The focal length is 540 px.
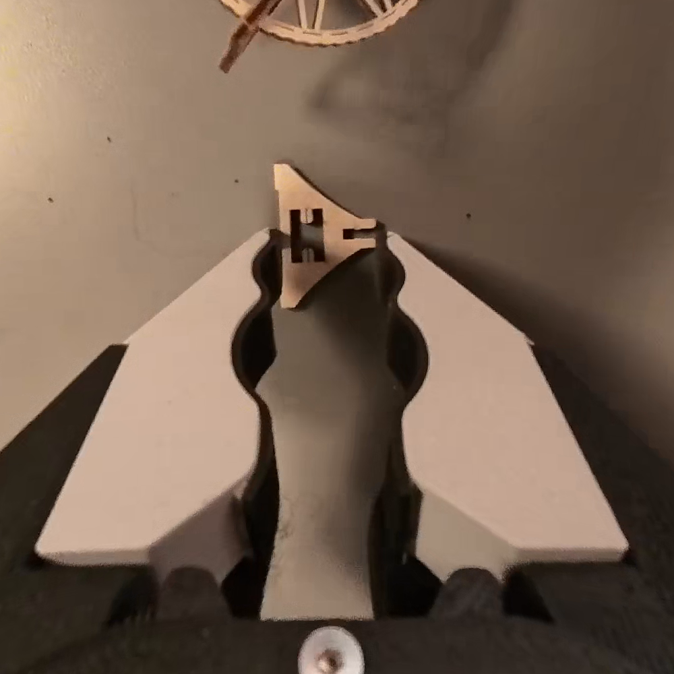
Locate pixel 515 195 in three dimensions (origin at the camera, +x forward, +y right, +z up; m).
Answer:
(0.151, 0.051, 0.041)

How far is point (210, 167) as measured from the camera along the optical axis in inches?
5.89

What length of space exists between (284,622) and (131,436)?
36 mm

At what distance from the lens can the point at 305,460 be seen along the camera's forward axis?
0.165 m

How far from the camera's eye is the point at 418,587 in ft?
0.559

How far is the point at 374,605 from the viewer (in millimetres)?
172

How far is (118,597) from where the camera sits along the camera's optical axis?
0.061 metres

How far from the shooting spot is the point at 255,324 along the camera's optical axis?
10.1 centimetres

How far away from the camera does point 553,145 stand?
0.486ft

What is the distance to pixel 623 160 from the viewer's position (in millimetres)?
149

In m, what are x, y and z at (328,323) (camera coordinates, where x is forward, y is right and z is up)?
(0.158, -0.003, 0.005)

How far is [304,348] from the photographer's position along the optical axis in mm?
159

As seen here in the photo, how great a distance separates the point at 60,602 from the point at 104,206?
0.118 metres

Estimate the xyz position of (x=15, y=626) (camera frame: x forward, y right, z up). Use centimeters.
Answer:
(5.9, -3.3, -2.9)
